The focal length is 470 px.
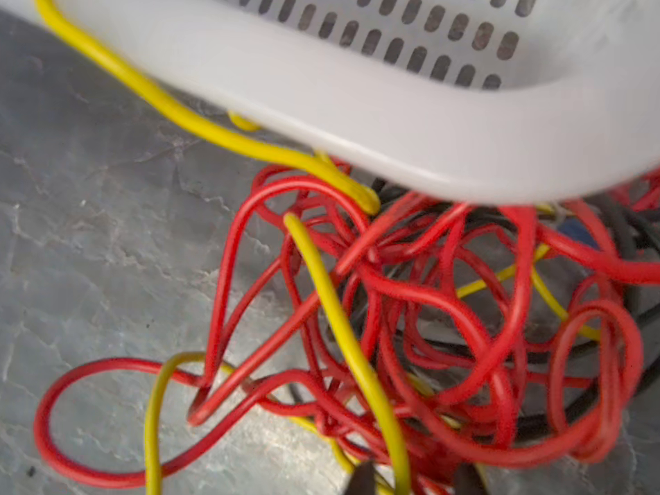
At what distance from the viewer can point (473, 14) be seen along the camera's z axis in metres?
0.161

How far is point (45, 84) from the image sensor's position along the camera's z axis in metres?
0.230

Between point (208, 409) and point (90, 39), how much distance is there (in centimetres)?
8.2

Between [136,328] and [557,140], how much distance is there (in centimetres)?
18.3

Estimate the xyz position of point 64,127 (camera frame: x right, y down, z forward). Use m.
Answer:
(-0.111, -0.049, 0.223)

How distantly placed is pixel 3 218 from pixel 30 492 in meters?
0.106

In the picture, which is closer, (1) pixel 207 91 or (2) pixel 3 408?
(1) pixel 207 91

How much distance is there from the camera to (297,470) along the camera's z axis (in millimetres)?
170

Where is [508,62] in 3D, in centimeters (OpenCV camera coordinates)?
(6.4, -6.2, 15.5)

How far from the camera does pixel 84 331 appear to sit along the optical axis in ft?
0.684

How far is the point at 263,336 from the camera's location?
0.590ft

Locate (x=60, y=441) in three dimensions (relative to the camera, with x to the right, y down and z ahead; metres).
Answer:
(-0.101, 0.069, 0.207)

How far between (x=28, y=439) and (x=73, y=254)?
0.069m

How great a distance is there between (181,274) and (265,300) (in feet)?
0.122

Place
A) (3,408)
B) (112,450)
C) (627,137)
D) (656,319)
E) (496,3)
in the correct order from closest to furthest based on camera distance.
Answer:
(627,137)
(656,319)
(496,3)
(112,450)
(3,408)

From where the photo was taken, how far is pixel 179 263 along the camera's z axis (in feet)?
0.643

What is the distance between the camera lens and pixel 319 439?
169mm

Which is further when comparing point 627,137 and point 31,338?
point 31,338

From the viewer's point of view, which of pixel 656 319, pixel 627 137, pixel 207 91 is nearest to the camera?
pixel 627 137

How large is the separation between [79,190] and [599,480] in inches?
8.74

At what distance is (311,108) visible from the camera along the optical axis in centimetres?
6.5

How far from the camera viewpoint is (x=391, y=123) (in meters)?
0.060
